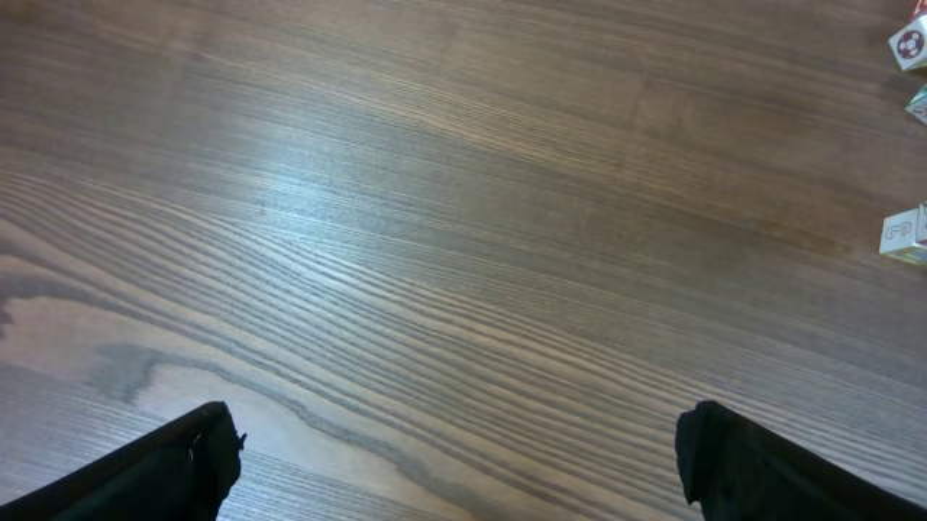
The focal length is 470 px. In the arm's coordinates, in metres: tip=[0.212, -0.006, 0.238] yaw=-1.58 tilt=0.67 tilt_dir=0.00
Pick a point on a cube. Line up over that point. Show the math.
Cube: at (903, 246)
Spot straight below the gripper: (465, 382)
Offset right in the image ≈ 0.318 m
Offset up in the image ≈ 0.099 m
Image right, in the arm's axes = (cos(yaw), sin(yaw)) = (cos(-1.58), sin(-1.58)) = (-0.009, -1.000)
Image up, in the arm's axes = (-sin(yaw), cos(yaw)) = (1.000, -0.009)
Move = offset right · image right + offset up · image up = 0.318 · (-0.009, -1.000) + 0.099 · (1.000, -0.009) = (0.096, -0.319) m
Goal = tip + move = (0.212, -0.006) + (0.096, -0.319) = (0.308, -0.325) m
Distance to move = √(0.096² + (-0.319)²) = 0.333 m
Lined up to begin with (within 0.02 m)? 0.333 ≥ 0.02, so no
